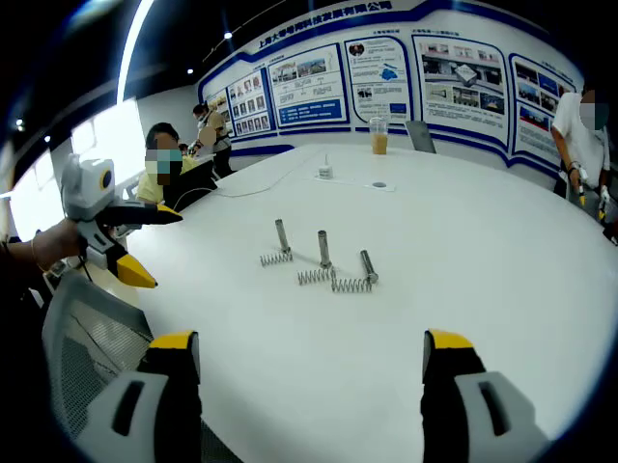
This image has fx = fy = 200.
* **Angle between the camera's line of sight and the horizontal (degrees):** 33
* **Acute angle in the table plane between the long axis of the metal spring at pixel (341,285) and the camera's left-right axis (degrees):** 10
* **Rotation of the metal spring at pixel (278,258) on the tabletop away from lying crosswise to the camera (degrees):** 5
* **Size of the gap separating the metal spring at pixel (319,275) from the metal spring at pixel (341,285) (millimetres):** 10
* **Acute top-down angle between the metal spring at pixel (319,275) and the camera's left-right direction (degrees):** 10
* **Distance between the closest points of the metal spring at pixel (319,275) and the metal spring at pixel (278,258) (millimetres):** 41
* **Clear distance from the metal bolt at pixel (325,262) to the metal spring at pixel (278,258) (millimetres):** 51
